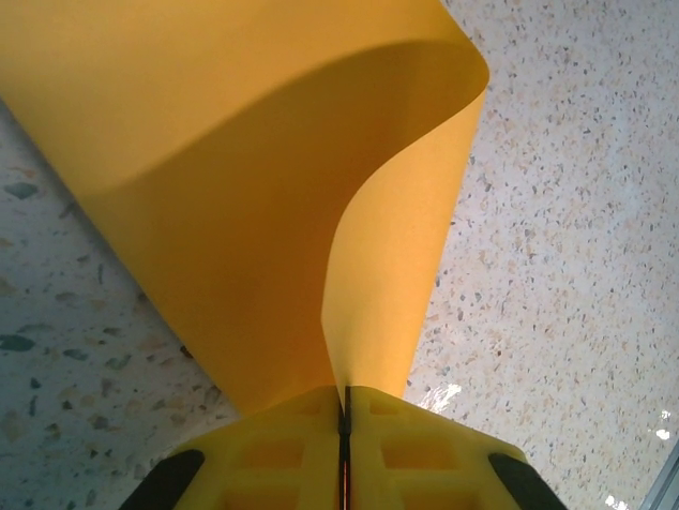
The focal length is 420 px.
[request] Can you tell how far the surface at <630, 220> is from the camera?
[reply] about 0.196 m
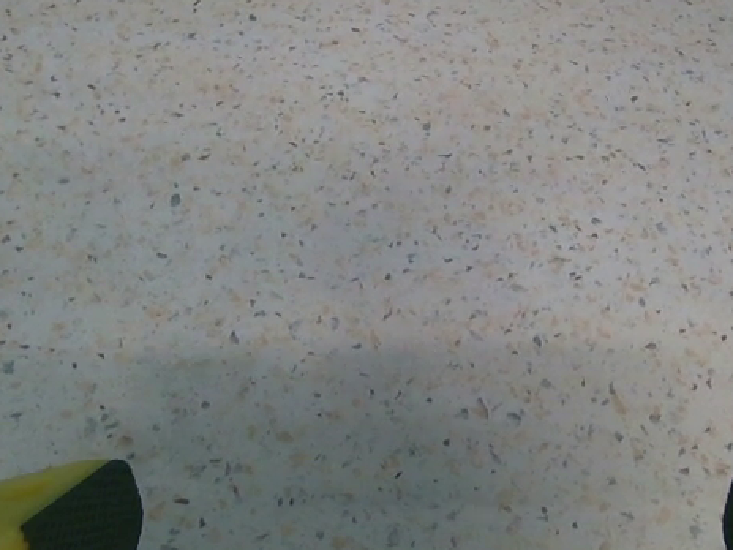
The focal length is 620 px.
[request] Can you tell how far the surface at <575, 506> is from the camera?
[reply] about 0.157 m
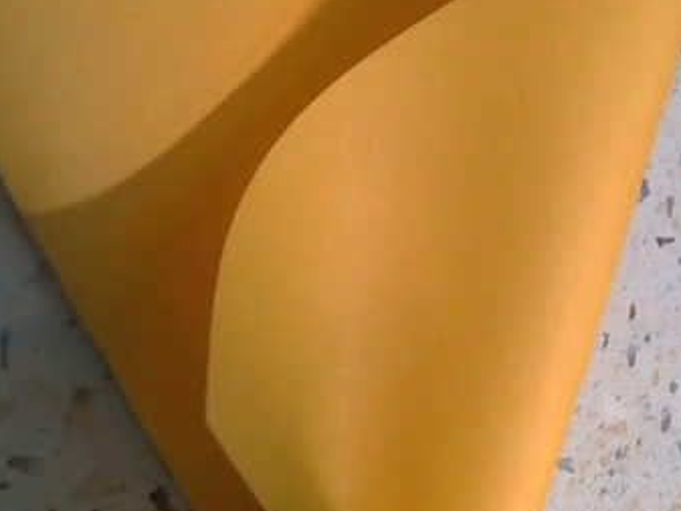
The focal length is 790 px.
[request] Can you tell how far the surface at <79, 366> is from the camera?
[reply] about 0.074 m
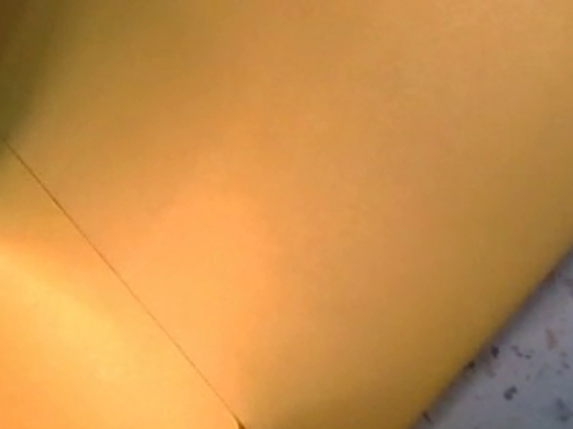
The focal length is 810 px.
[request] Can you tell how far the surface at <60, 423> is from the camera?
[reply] about 0.101 m
